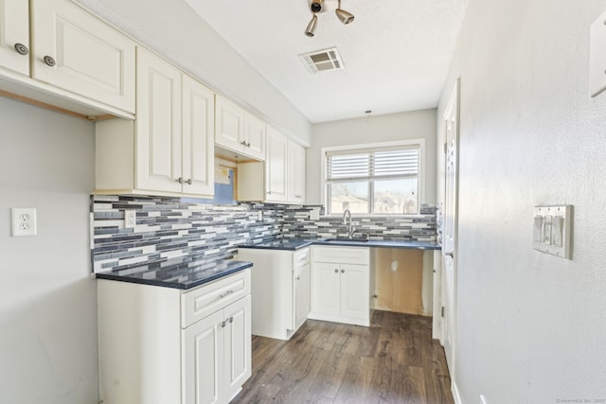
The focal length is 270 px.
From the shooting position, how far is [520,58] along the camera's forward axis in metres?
0.84

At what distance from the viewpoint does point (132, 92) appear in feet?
4.55

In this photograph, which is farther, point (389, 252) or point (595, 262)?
point (389, 252)

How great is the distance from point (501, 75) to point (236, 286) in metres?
1.76

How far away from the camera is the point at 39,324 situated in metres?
1.31

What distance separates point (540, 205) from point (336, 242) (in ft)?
8.01

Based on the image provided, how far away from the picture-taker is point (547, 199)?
66 centimetres

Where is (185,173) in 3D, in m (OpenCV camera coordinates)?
(-0.75, -0.18, 1.72)

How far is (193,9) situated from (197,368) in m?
2.13

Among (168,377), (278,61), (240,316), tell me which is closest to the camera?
(168,377)

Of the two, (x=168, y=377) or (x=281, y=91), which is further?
(x=281, y=91)

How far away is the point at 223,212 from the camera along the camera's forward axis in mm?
2623

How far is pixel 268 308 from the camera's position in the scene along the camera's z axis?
8.82ft

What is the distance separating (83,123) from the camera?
1485mm

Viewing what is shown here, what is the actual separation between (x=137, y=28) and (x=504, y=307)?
6.66 feet

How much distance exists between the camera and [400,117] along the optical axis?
3.45m

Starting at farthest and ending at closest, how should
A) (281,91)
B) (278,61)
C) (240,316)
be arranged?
(281,91), (278,61), (240,316)

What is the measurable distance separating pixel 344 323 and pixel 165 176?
2.43m

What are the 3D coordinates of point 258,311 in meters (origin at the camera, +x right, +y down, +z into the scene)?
(-0.45, 1.11, 2.72)

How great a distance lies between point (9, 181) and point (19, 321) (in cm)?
64

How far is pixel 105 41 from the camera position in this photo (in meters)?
1.26

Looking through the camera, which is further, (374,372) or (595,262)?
(374,372)

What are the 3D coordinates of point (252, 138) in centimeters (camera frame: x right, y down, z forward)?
(-47, -59, 249)
